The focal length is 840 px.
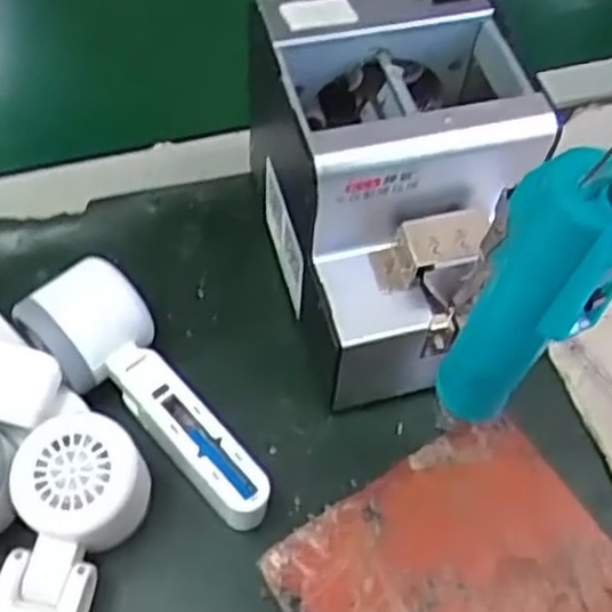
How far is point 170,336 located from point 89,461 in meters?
0.111

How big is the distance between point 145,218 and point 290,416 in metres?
0.159

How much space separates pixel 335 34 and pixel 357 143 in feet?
0.235

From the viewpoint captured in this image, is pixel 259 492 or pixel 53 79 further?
pixel 53 79

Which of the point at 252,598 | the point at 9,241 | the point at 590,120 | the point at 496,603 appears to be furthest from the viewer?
the point at 590,120

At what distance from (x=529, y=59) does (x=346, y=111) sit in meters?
0.863

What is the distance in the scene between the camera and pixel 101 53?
961mm

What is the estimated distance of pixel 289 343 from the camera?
19.84 inches

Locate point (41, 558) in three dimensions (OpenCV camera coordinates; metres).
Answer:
(-0.121, 0.116, 0.393)

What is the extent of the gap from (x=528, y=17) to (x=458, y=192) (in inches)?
33.73

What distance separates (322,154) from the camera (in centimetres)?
38.0

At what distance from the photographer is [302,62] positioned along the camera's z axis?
429 mm

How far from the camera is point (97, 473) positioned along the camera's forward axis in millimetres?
393

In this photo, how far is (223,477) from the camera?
1.332 feet

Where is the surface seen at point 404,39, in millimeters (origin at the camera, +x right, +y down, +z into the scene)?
(52, -141, 439)

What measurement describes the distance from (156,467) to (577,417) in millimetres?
239

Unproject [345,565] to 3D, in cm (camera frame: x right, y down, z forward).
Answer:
(1.8, 12.0, 39.1)

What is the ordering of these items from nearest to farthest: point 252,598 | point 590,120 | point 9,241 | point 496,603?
1. point 496,603
2. point 252,598
3. point 9,241
4. point 590,120

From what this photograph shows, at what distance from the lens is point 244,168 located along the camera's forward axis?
55.2cm

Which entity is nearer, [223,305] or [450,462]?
[450,462]

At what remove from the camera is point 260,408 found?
0.473m

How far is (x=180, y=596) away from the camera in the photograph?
420mm

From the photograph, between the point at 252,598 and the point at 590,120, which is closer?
the point at 252,598
